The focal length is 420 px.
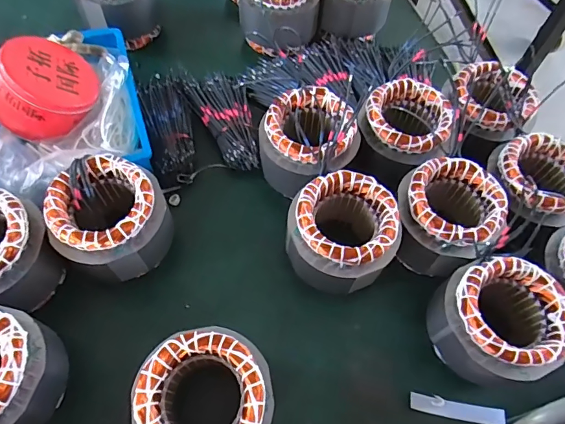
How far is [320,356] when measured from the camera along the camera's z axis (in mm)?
575

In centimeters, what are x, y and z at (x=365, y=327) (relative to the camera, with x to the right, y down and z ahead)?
(11.8, 16.5, 59.7)

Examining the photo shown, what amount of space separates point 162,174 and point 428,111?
439mm

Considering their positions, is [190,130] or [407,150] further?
[190,130]

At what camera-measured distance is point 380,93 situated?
64.8 centimetres

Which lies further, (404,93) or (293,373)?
(404,93)

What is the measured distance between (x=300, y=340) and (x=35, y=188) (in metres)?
0.42

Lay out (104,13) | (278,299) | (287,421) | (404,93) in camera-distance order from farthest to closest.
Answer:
(104,13), (404,93), (278,299), (287,421)

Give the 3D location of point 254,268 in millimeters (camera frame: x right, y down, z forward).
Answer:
(-42, 84, 630)

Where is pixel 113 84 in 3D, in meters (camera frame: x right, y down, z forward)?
(-0.271, -0.203, 0.670)

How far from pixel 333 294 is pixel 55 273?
0.38m

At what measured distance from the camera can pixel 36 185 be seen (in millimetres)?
569

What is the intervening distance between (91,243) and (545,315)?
0.56 metres

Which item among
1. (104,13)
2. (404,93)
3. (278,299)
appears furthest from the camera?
(104,13)

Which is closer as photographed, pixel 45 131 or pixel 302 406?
pixel 302 406

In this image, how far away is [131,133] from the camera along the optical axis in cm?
67.3

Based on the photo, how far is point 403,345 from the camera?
58.8 centimetres

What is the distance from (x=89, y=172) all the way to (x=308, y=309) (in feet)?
1.16

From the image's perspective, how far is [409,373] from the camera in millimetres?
573

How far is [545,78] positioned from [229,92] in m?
2.28

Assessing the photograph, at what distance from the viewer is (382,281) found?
62.2cm

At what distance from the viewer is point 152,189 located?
0.56 meters

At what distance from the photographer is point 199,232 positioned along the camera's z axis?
2.131 ft
